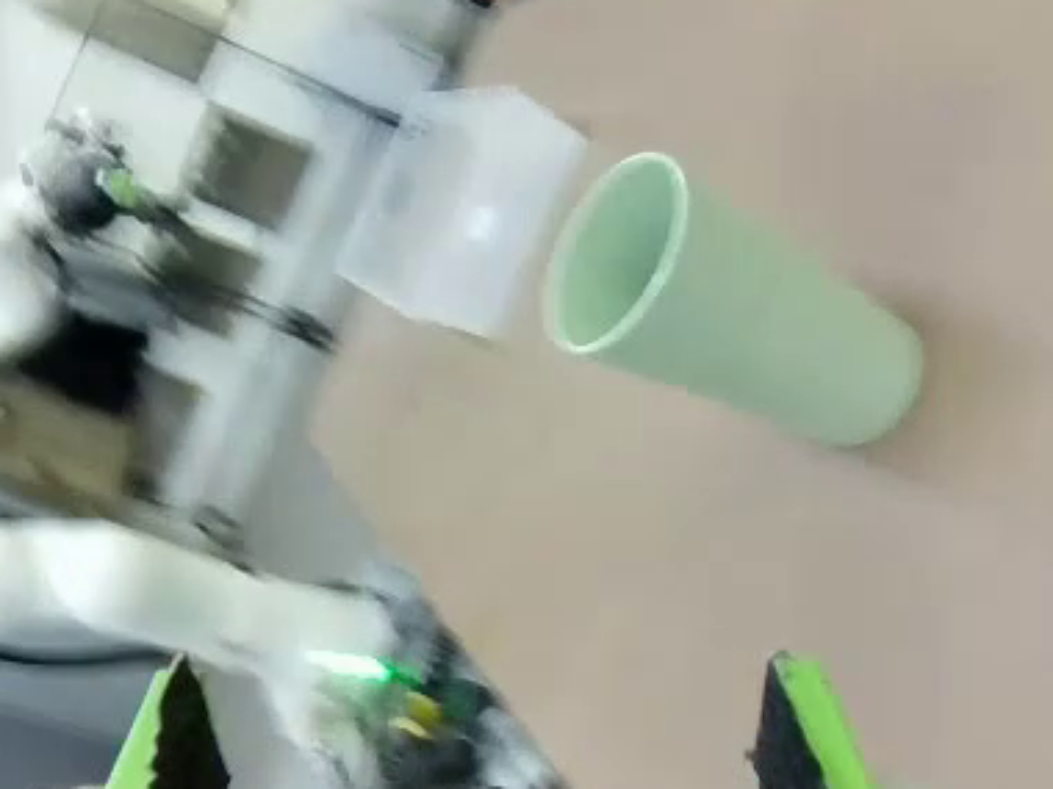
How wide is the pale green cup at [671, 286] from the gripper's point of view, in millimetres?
73
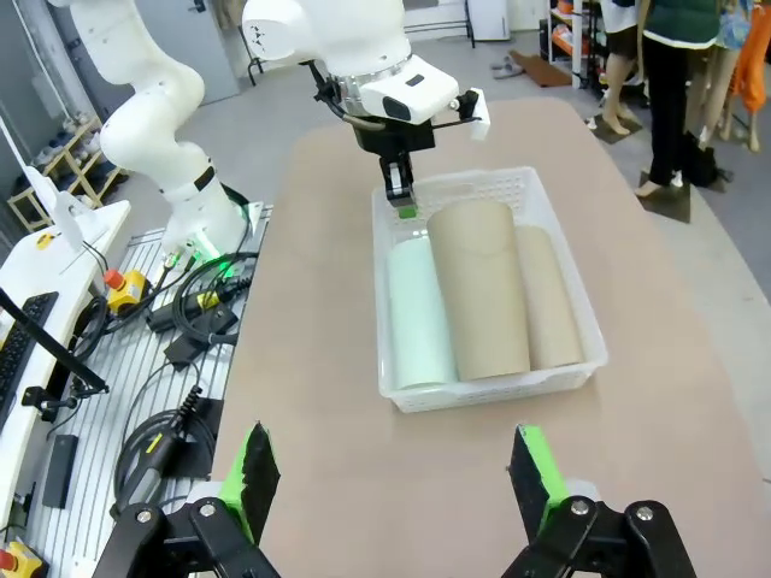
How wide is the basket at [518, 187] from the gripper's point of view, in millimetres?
211
